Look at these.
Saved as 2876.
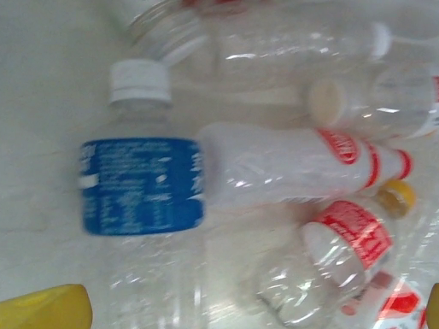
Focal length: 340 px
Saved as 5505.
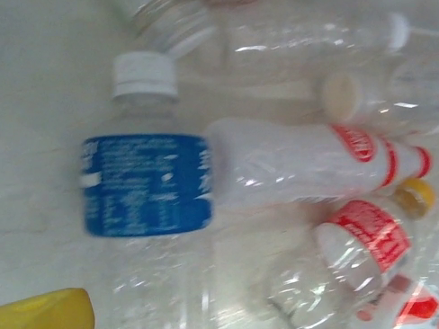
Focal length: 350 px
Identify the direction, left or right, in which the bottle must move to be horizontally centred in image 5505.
left

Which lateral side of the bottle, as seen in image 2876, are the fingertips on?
left

